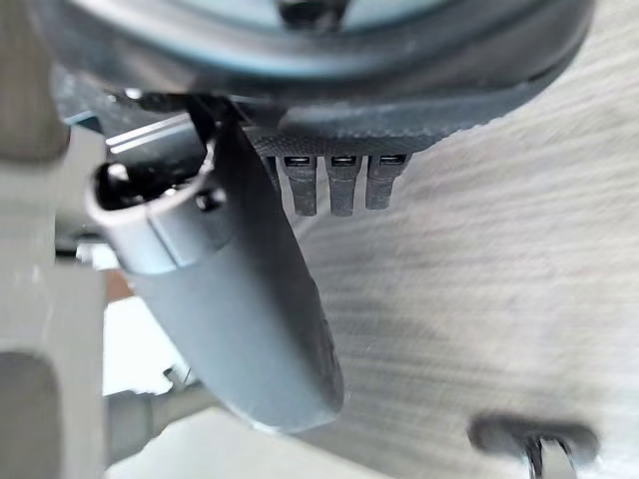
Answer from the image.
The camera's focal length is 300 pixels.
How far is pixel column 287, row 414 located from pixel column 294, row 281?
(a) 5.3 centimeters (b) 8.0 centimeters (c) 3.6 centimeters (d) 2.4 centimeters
(c)
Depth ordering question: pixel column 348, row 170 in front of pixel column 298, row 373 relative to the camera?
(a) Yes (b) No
(b)
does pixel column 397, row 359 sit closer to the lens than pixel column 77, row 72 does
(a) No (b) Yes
(a)
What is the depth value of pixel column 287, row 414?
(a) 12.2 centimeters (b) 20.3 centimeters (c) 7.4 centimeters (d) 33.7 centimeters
(c)
